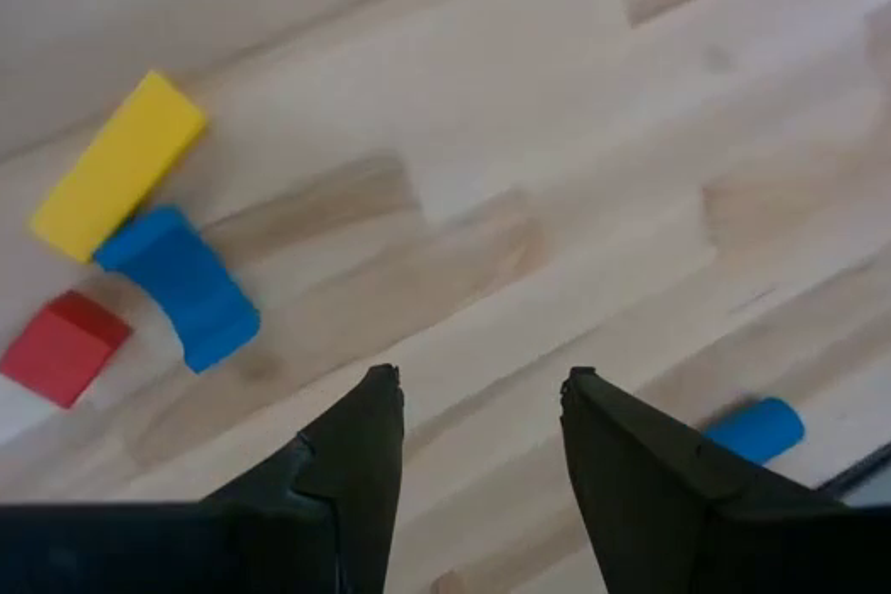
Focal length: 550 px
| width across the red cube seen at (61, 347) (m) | 0.039 |
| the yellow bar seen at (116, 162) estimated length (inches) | 3.0 |
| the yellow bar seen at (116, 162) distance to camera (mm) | 203 |
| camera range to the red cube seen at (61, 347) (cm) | 19.9 |
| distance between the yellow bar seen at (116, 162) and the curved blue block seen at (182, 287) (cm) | 5.2 |
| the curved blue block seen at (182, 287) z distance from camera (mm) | 220 |
